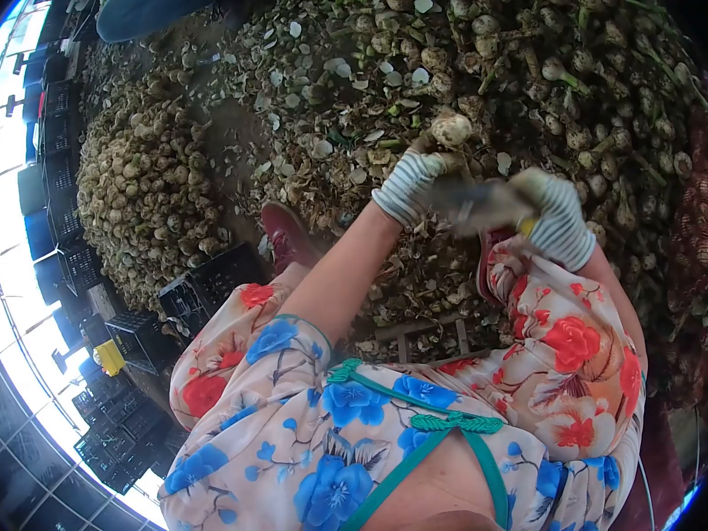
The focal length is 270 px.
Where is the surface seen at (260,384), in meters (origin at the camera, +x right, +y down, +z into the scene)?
(-0.081, 0.104, 0.211)

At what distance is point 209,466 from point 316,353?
0.513 feet

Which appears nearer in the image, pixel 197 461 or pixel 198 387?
pixel 197 461

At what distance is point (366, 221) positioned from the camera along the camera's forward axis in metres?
0.313

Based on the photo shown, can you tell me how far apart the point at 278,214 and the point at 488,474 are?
572mm

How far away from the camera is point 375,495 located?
129 mm

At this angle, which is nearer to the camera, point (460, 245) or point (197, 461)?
point (197, 461)

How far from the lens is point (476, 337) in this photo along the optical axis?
59.3 cm

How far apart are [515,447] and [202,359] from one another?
0.366 m

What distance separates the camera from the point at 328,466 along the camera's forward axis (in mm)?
148

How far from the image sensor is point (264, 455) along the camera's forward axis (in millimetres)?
144

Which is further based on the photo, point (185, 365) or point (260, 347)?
point (185, 365)

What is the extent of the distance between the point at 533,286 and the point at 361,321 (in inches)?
19.44

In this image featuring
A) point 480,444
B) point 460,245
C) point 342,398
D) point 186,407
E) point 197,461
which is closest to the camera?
point 197,461

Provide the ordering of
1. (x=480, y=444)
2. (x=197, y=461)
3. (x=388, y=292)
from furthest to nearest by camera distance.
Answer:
(x=388, y=292), (x=480, y=444), (x=197, y=461)

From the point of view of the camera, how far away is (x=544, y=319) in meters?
0.198

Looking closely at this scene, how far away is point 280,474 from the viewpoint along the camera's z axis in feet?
0.418

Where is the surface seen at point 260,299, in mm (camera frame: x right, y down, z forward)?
(-163, 59, 456)

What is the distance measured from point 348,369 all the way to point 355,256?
5.10 inches

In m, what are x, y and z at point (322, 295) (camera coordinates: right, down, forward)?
(-0.035, 0.033, 0.303)

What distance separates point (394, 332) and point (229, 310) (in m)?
0.395

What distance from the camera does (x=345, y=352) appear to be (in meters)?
0.727

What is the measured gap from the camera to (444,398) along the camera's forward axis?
0.201 metres
